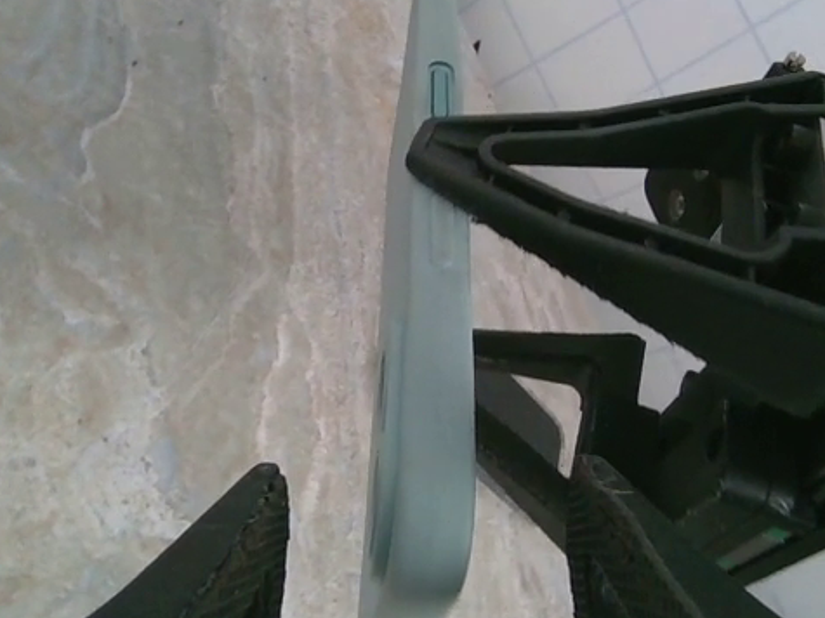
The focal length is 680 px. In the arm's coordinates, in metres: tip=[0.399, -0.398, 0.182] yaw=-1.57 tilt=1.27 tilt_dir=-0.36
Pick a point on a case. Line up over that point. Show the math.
Case: pixel (426, 363)
Going straight down, the gripper lands at: (429, 496)
Error right in the picture ≈ -0.002 m
Error up in the picture ≈ 0.019 m
Picture right, in the arm's axes = (cos(yaw), sin(yaw)) = (cos(-1.57), sin(-1.57)) = (0.001, -1.000)
Picture up, in the arm's axes = (-sin(yaw), cos(yaw)) = (1.000, 0.001)
Move = error right * picture right + error up * picture up = -0.002 * (0.001, -1.000) + 0.019 * (1.000, 0.001) = (0.019, 0.002) m
Goal = tip + move = (0.399, -0.398) + (0.019, 0.002) = (0.418, -0.396) m
Length of the move = sqrt(0.019^2 + 0.002^2) = 0.019 m
Lined up before moving (within 0.02 m)? 0.019 < 0.02, so yes
